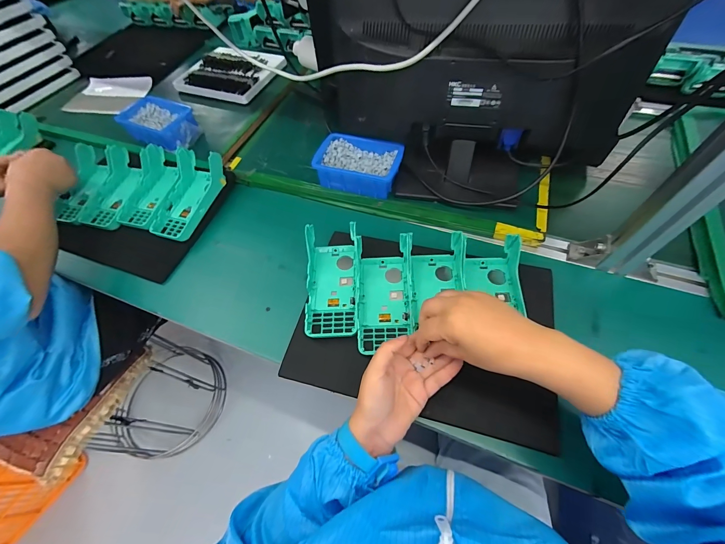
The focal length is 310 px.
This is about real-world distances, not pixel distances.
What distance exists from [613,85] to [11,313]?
837 millimetres

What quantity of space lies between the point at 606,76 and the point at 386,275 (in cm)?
39.1

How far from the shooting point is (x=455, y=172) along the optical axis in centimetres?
53.0

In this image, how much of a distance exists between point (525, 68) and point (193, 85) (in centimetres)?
77.8

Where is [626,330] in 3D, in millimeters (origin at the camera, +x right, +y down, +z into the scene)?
(358, 79, 417)

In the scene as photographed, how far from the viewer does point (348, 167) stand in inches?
22.03

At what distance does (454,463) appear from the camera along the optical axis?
485 millimetres

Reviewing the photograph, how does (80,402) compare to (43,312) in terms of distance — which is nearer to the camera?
(43,312)

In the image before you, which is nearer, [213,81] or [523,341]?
[523,341]

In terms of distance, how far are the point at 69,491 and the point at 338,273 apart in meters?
1.259

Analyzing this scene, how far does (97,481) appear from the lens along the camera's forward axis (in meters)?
1.028

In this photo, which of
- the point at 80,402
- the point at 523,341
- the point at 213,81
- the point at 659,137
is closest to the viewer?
the point at 523,341

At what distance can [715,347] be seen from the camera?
0.394 meters

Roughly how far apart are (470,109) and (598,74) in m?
0.156

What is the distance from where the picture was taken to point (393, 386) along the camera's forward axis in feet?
1.148

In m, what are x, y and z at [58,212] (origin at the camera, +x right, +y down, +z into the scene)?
(-0.582, -0.114, 0.589)

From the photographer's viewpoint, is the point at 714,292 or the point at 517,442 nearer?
the point at 517,442

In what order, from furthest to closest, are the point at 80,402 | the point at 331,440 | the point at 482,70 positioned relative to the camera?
the point at 80,402 > the point at 482,70 > the point at 331,440

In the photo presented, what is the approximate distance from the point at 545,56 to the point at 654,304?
369mm

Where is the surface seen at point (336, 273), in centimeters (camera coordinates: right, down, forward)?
(-4.0, 0.2, 48.0)

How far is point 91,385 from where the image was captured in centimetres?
57.7

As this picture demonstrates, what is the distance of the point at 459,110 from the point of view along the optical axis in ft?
1.537

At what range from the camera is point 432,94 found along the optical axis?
463mm
